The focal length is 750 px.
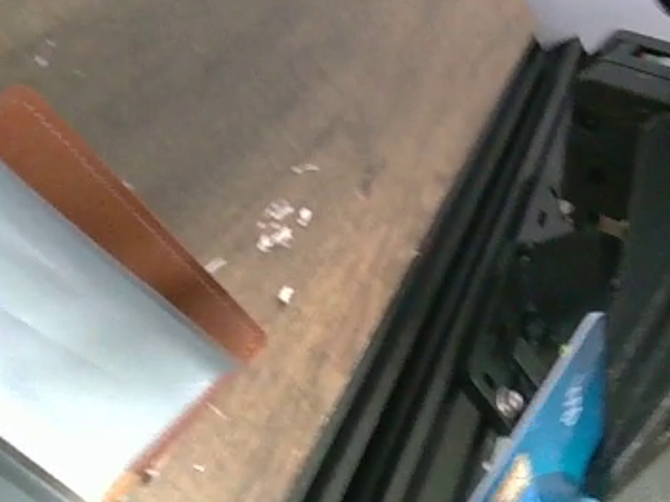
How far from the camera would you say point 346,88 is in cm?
39.5

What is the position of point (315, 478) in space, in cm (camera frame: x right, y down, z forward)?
(-0.7, 9.3, 30.5)

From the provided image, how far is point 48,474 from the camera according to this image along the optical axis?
21.9cm

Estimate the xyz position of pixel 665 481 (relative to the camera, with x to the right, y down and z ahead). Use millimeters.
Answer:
(249, 175, 530)

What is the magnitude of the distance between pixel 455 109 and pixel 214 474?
0.946 ft

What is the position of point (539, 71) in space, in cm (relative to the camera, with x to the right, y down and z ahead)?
(16.4, -14.4, 59.0)

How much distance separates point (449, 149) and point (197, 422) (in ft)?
0.811

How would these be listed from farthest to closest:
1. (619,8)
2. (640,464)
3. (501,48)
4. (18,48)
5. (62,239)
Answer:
1. (619,8)
2. (501,48)
3. (18,48)
4. (62,239)
5. (640,464)

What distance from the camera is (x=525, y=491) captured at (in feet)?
0.398

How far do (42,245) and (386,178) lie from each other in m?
0.220

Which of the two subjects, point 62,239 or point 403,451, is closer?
point 62,239

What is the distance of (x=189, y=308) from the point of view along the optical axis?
0.791 feet

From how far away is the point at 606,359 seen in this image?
0.140 m

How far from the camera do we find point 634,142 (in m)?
0.176

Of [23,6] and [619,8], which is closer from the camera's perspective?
[23,6]

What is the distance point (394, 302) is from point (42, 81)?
0.183 metres

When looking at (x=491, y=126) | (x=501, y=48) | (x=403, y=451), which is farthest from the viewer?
(x=501, y=48)

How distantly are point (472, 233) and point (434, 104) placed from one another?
8.3 centimetres

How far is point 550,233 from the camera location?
0.489 m

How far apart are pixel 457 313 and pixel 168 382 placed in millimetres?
208

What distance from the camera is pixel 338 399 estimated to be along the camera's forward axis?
0.326 m

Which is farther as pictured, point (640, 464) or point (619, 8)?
point (619, 8)

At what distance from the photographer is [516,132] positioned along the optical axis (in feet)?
1.727
